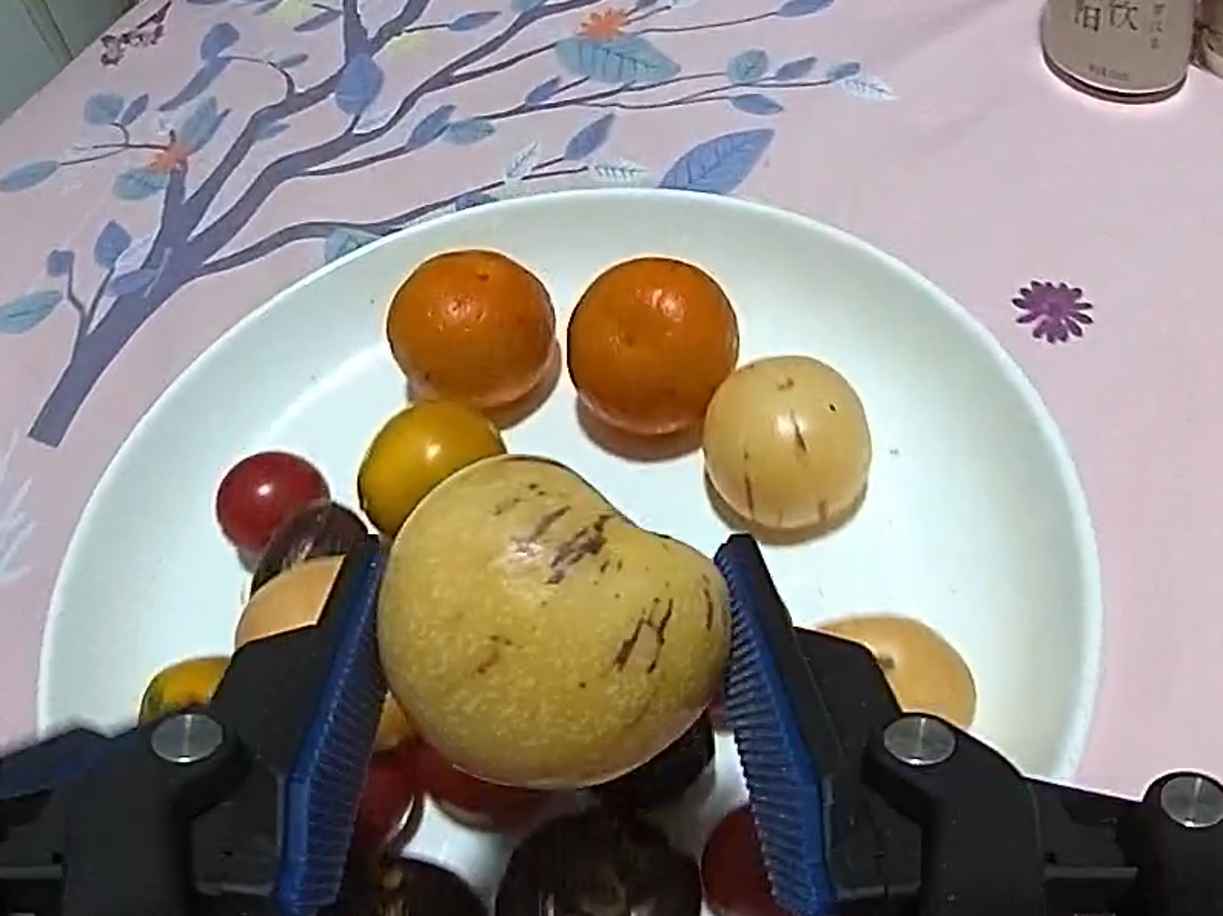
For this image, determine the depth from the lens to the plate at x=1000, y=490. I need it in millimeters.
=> 205
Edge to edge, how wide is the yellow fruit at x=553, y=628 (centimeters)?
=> 4.2
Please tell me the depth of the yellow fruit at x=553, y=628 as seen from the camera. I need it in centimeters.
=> 9.8
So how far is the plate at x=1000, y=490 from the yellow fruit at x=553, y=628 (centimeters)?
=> 15.0
